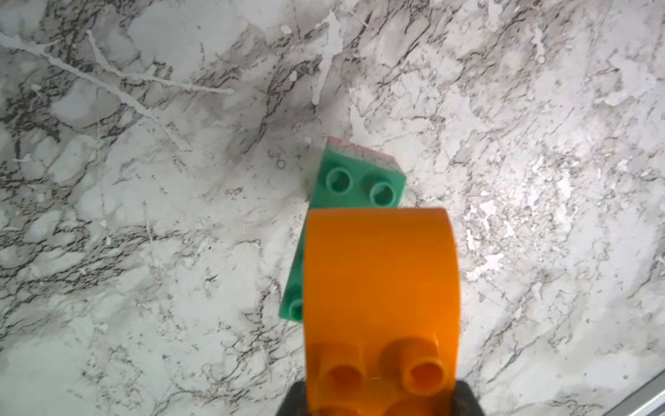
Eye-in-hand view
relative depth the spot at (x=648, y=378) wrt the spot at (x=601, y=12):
2.8 inches
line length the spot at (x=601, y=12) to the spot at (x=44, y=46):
12.0 inches
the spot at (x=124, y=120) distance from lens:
8.9 inches
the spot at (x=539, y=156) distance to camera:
9.2 inches
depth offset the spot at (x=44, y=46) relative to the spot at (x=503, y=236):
-1.3 inches
